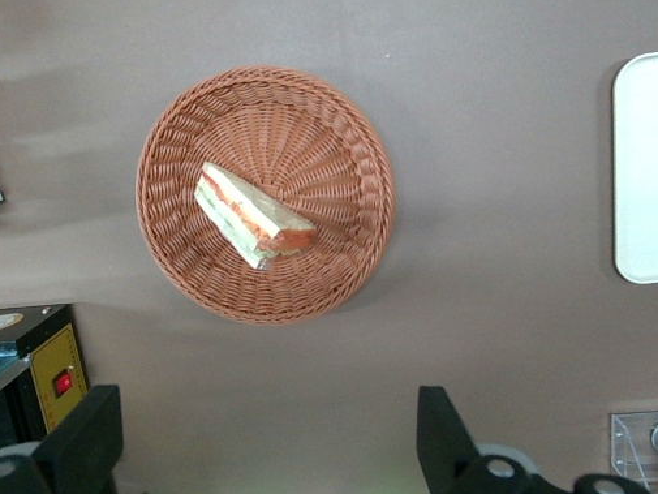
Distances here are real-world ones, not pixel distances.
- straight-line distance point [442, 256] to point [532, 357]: 18.0cm
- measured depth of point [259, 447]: 70.9cm
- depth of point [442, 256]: 62.8cm
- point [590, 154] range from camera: 59.1cm
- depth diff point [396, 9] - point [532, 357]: -10.0cm
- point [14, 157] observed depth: 61.6cm
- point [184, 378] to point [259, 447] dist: 14.4cm
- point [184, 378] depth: 68.6cm
